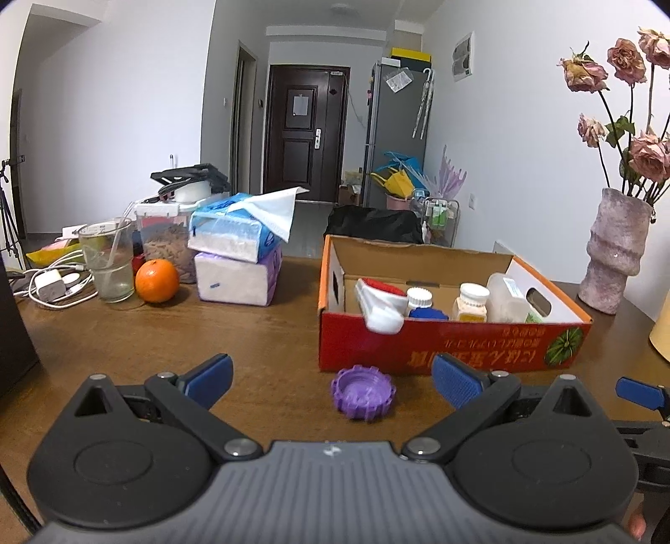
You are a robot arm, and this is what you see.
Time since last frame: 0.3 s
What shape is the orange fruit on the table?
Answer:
Round, like a ball
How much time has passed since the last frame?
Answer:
0.3 s have passed since the last frame.
how far apart the purple cap near (362, 391) and the surface at (155, 188)
Answer in feet. A rough figure will do. Just the number.
Answer:
9
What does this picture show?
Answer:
It shows a gripper's view of a cluttered wooden table inside a home, with a hallway and a dark door in the background.
How far from the camera would you say the surface at (82, 195) is (feet)? A rough figure will do. Just the number.
Answer:
8
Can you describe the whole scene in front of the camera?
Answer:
A wooden table holds an open cardboard box with bottles in it, a purple ridged object, tissue packs, an orange fruit, a clear glass and a vase of dried-looking pink flowers. A dark gripper with blue pads is at the bottom of the view. Behind the table are white walls, a dark door and a tall grey refrigerator.
